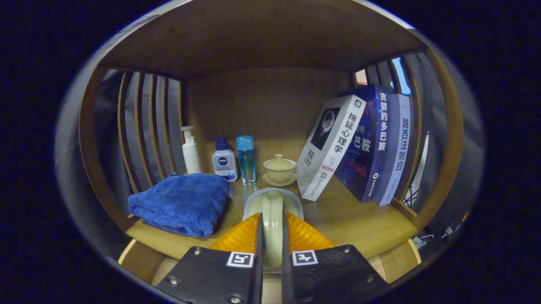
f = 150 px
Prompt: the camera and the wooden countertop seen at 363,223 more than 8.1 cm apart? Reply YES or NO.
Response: YES.

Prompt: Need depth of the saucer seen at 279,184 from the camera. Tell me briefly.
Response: I'd estimate 34.2 cm.

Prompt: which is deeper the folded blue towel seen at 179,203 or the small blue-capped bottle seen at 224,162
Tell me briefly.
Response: My answer is the small blue-capped bottle.

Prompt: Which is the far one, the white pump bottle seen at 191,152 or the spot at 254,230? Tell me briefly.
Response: The white pump bottle seen at 191,152 is more distant.

